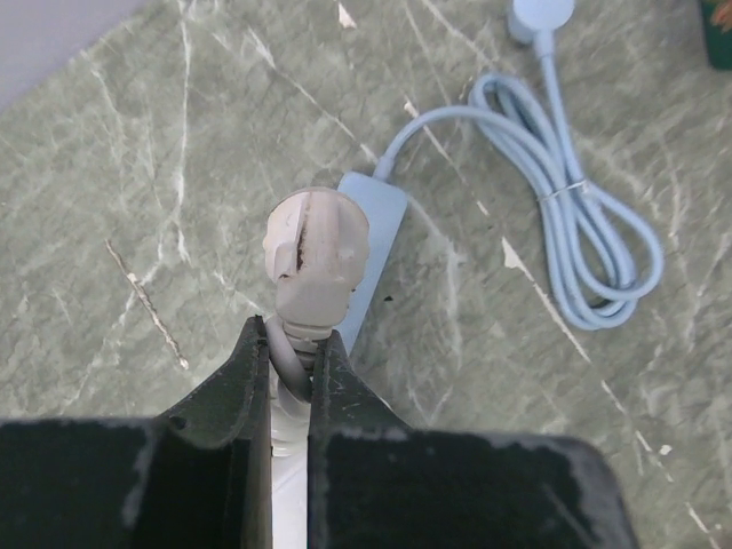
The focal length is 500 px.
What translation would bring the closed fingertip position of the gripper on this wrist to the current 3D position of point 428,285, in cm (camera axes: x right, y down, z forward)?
(6.0, -1.1, 18.7)

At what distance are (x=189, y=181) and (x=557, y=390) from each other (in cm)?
28.5

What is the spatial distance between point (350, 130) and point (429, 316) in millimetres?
135

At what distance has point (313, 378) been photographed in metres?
0.105

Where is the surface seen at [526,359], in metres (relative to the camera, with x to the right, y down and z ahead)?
(0.106, 0.057, 0.338)

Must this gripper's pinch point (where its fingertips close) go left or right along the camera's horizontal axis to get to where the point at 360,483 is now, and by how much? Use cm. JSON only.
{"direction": "right", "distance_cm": 1.9}

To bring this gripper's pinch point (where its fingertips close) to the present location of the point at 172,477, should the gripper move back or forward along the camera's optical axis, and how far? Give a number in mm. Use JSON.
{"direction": "back", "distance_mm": 111}

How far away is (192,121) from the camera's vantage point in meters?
0.328

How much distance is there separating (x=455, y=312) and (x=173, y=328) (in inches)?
7.58

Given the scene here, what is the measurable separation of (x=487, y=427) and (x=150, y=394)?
232mm

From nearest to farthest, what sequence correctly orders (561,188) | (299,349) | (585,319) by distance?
(299,349)
(561,188)
(585,319)

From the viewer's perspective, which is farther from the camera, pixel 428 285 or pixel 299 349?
pixel 428 285

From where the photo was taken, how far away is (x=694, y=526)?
0.343m

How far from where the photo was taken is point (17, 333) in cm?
32.6

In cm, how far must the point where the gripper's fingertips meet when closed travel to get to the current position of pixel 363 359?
19.1

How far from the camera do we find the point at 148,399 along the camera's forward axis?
33.0cm

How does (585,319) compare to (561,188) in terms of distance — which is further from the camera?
(585,319)

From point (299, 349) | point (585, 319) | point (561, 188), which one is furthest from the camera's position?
point (585, 319)

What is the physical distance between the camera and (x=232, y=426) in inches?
2.94

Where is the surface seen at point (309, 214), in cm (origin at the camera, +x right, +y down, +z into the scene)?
(-1.5, -1.6, 13.1)

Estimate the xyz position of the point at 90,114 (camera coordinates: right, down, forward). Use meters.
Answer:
(-0.190, -0.110, 0.325)

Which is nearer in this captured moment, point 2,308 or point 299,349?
point 299,349

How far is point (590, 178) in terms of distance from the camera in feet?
1.107

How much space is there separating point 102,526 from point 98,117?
0.363 meters

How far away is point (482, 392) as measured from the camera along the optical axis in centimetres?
33.7

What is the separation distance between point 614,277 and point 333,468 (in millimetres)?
338

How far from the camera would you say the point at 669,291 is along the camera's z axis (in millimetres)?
341
